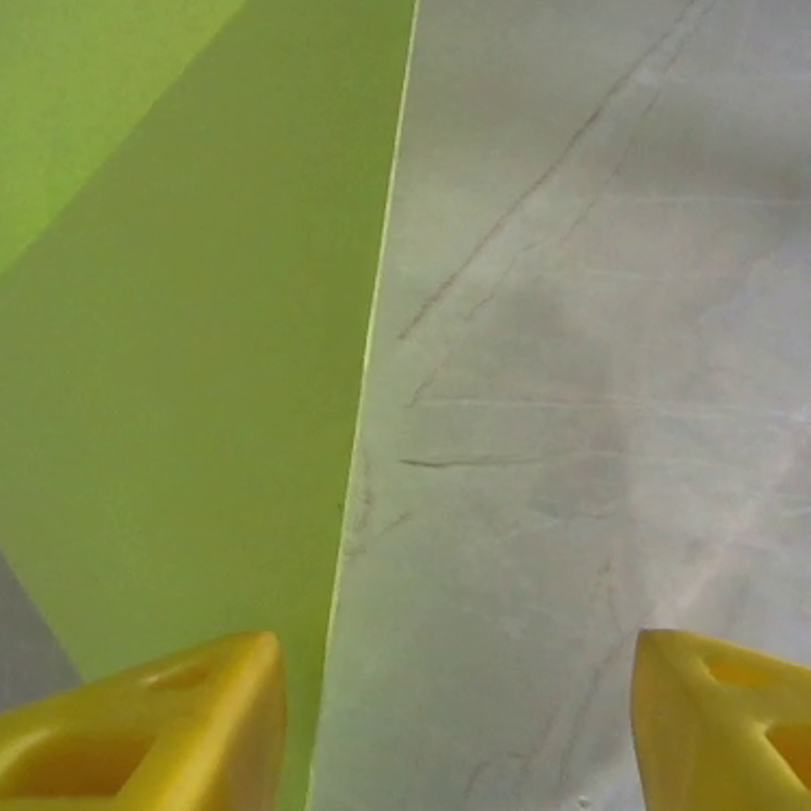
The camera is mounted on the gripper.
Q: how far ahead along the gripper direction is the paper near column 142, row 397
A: 3.8 cm
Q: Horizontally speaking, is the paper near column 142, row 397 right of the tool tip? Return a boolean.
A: false
